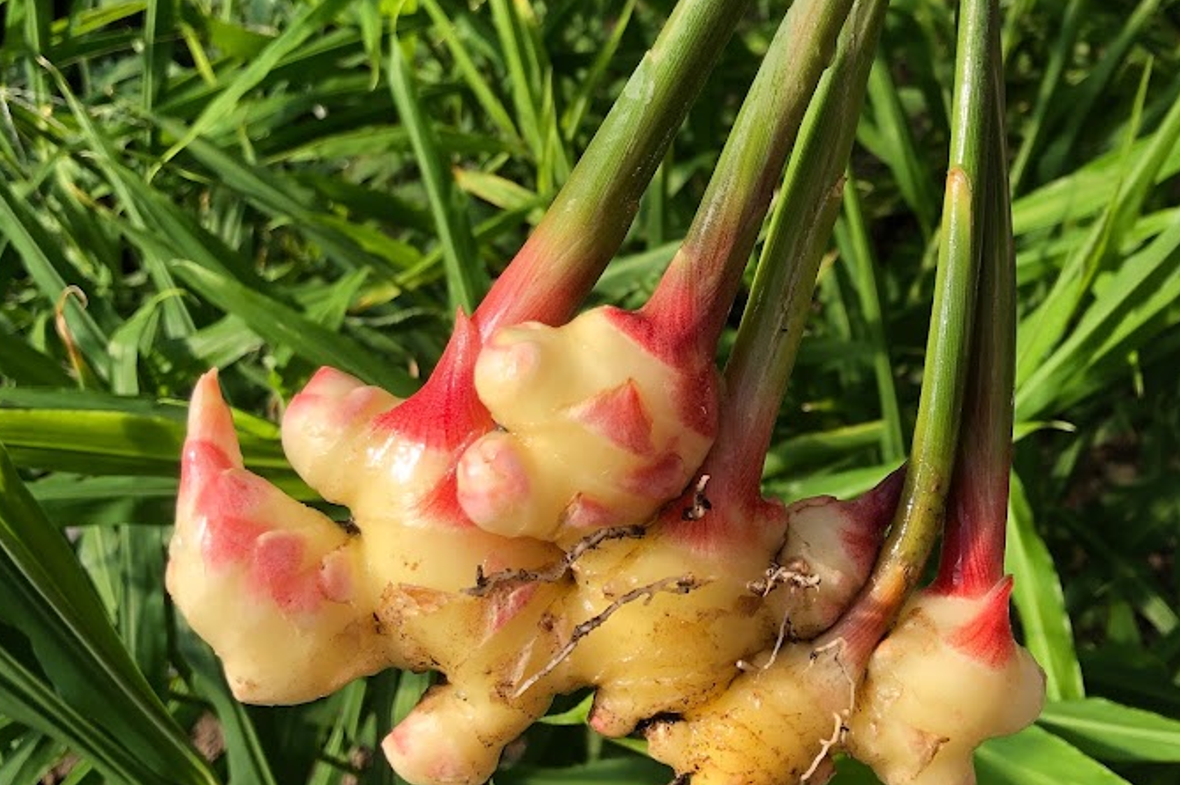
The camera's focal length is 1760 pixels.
Q1. Along the viewing direction, how far away is the ginger plant near column 946, row 498? A rough figure will do. Tell me briefly.
A1. Close to 0.35m.

Q2. what length is the pink ginger bud near column 263, row 572
A rough figure will do. Tell me briefly.
A2. 0.06m.

Q3. How far should the jaws open to grab the pink ginger bud near column 263, row 572? A rough figure will do. Tell me briefly.
A3. About 0.03m, judging by the image.

